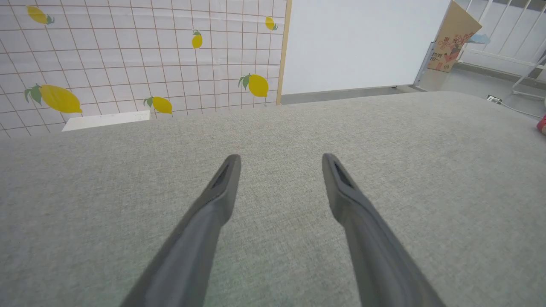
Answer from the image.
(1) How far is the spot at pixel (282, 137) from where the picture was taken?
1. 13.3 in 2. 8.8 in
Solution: 2
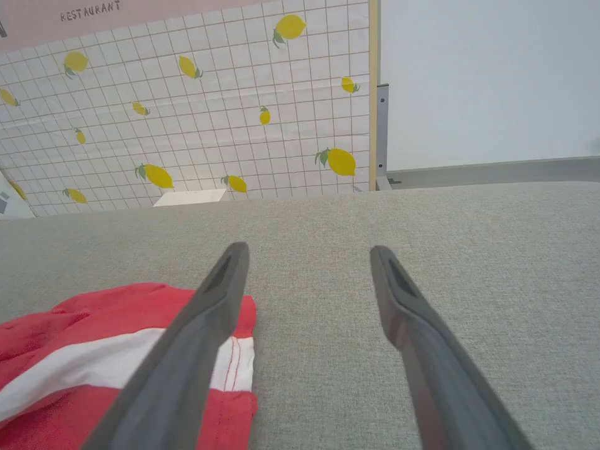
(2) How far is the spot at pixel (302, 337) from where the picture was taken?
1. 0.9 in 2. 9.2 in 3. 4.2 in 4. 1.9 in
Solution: 2
